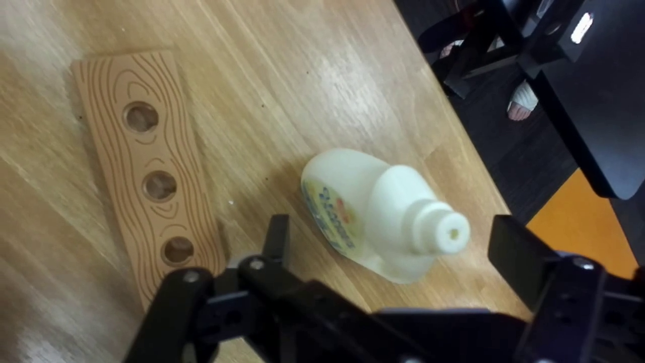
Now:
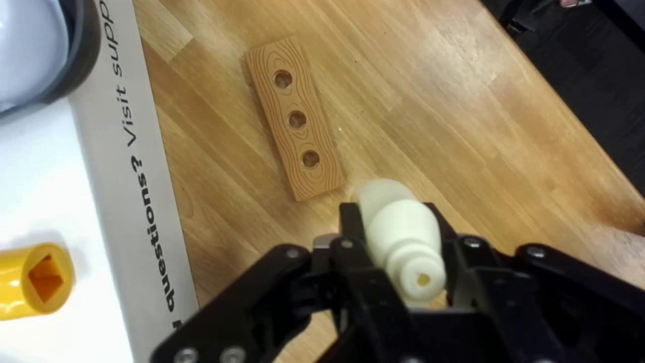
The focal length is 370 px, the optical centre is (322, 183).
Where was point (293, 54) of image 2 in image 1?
[164, 80]
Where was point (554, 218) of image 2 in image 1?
hidden
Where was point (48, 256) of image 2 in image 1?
out of view
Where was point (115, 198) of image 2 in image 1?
out of view
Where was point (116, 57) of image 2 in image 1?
out of view
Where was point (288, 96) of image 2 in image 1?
[149, 146]
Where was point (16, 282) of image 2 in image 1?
out of view
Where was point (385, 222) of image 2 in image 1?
moved
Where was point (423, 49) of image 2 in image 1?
[354, 103]
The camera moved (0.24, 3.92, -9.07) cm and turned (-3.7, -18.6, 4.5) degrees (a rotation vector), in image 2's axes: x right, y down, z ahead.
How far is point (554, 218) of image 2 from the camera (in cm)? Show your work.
Match in image 1: hidden, so can't triangulate
Depth by eye ≈ 30.1 cm
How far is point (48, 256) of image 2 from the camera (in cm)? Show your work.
Match in image 1: out of view, so can't triangulate
Depth by eye ≈ 16.1 cm
